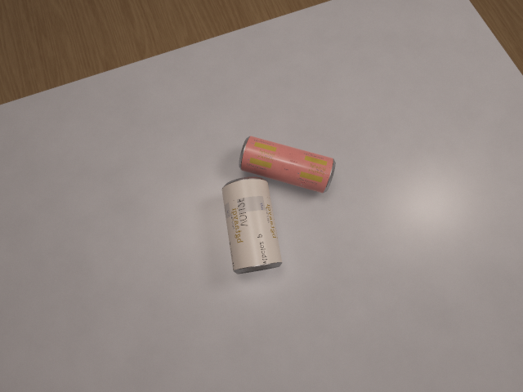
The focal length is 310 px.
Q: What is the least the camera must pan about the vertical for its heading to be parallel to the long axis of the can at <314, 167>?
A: 74°.
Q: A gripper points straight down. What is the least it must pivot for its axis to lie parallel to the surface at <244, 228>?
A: 74°.
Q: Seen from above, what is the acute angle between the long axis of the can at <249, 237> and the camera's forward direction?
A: 10°.
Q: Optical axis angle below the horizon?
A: 75°.
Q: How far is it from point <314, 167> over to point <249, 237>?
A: 13 cm.
